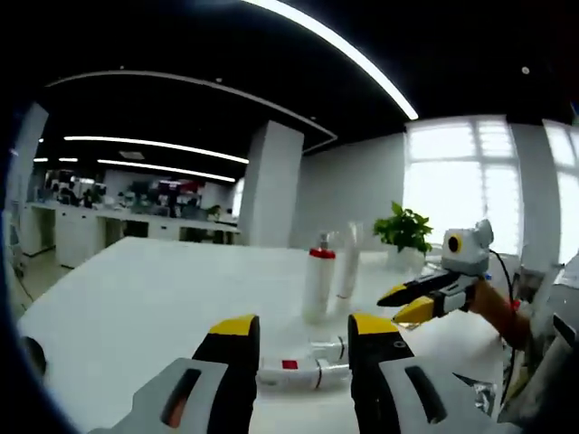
Input: what is the distance from camera to the spot at pixel (x=317, y=177) minus the distance to the spot at pixel (x=432, y=150)
(Unit: m) Answer in JSON.
Output: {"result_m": 1.88}
Input: what is the distance from camera to the spot at pixel (x=432, y=234) minus the distance to the spot at pixel (x=323, y=334)
(Unit: m) Answer in JSON.
Output: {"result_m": 1.69}
Input: what is the distance from camera to the spot at pixel (x=205, y=172) minus the distance to the spot at pixel (x=268, y=212)
(Unit: m) Answer in JSON.
Output: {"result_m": 1.80}
Input: What's the straight distance from the spot at pixel (x=205, y=172) over to the spot at pixel (x=432, y=234) in m? Answer in JSON.
Output: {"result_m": 5.33}
